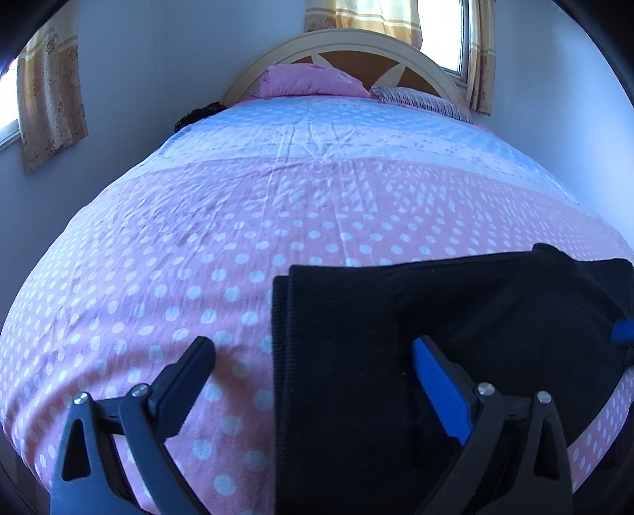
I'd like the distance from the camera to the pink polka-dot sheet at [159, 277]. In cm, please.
14.7
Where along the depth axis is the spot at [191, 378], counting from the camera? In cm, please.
8.2
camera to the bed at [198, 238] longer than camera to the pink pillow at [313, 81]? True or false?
False
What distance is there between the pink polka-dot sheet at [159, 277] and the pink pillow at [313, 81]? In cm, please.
134.9
